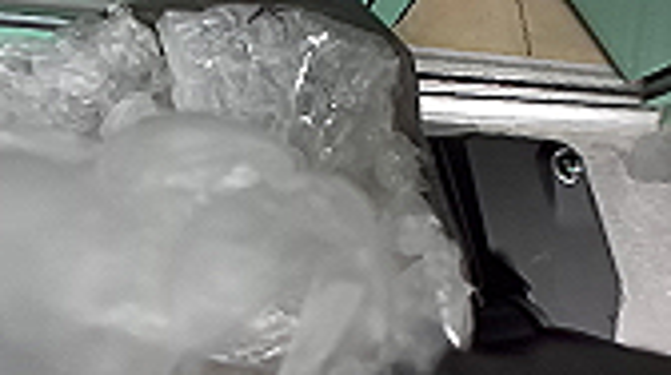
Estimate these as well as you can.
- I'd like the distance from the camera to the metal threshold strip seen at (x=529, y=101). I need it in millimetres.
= 976
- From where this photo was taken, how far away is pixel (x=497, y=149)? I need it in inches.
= 22.4
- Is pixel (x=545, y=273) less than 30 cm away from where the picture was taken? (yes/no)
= No
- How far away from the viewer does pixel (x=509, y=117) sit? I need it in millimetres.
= 939
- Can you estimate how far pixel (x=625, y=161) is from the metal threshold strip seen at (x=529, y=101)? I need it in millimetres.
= 393
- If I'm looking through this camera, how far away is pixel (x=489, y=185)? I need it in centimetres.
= 54.3
